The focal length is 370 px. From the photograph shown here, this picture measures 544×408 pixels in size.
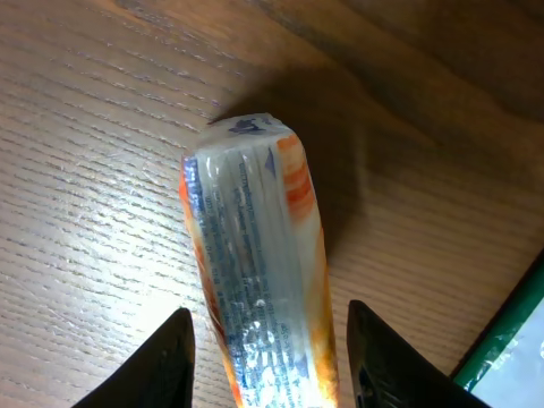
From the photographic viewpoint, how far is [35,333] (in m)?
0.146

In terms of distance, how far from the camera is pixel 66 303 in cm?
14.2

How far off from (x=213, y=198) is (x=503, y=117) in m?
0.107

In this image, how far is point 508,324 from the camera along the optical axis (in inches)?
5.63

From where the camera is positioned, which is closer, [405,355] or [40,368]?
[405,355]

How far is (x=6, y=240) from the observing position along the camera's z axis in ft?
0.436

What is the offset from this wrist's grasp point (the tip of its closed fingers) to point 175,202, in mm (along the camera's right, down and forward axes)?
(-32, -35, 35)

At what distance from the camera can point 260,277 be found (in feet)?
0.256

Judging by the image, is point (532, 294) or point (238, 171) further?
point (532, 294)

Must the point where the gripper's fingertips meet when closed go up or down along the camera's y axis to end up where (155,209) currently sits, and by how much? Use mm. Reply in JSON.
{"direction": "up", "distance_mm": 33}

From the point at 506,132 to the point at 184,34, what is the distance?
0.365 feet

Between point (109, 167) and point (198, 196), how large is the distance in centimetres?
6.8

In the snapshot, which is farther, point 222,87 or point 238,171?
point 222,87

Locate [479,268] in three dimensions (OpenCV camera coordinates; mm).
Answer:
(80, 25, 142)

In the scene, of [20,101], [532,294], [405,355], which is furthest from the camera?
[532,294]

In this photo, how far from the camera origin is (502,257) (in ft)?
0.464

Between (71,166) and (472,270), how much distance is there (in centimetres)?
15.2

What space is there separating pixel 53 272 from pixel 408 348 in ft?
0.422

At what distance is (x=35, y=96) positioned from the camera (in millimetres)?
117

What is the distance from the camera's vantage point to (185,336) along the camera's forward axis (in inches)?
3.37

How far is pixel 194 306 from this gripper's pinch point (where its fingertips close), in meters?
0.057

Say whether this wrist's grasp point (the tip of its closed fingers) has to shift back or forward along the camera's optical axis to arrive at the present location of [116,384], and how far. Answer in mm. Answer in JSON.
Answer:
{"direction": "back", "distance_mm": 35}

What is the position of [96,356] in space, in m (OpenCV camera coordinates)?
(-0.073, 0.063, 0.150)

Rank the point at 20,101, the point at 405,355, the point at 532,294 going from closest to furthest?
1. the point at 405,355
2. the point at 20,101
3. the point at 532,294

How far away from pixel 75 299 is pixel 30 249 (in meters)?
0.026

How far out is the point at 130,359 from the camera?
0.222 feet

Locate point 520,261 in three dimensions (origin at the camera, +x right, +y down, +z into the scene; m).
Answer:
(0.095, 0.022, 0.142)
